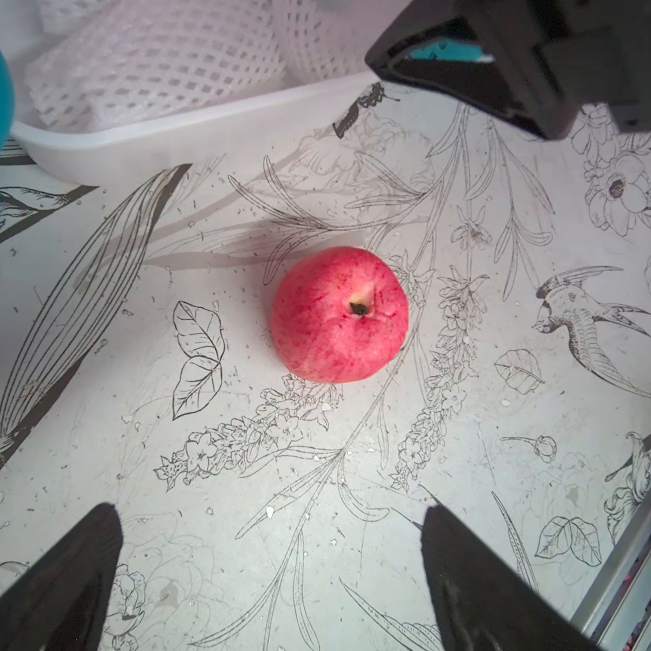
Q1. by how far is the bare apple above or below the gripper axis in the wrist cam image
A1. Up by 0.8 cm.

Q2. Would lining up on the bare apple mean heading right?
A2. Yes.

